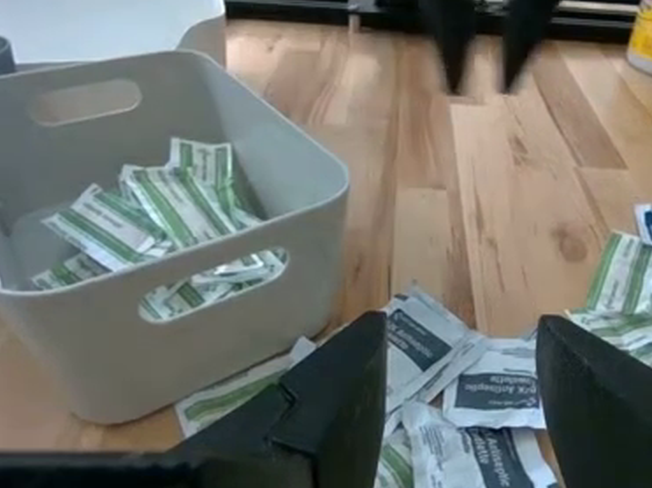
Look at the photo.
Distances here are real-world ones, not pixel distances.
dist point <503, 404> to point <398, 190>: 18.7 cm
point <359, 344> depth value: 8.9 cm
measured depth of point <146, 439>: 24.6 cm
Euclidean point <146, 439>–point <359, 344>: 18.7 cm
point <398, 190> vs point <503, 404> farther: point <398, 190>
